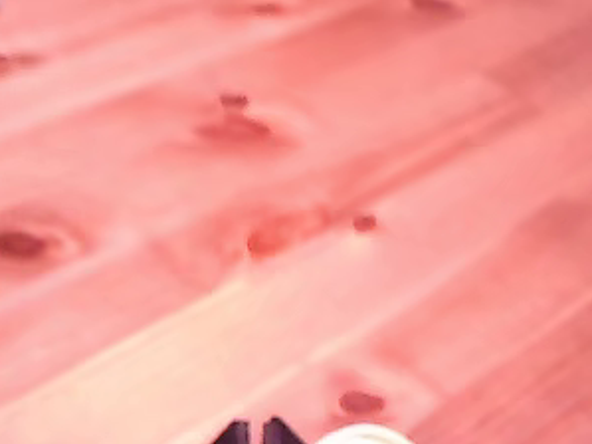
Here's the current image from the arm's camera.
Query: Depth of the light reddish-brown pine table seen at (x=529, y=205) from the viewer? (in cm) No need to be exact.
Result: Approximately 43 cm.
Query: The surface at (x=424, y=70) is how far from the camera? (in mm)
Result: Approximately 515 mm.
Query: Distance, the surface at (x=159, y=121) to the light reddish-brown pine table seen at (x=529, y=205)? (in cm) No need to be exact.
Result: Approximately 18 cm.
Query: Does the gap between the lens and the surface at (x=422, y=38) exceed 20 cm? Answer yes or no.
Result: Yes.
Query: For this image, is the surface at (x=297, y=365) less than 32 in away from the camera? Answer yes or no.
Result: Yes.
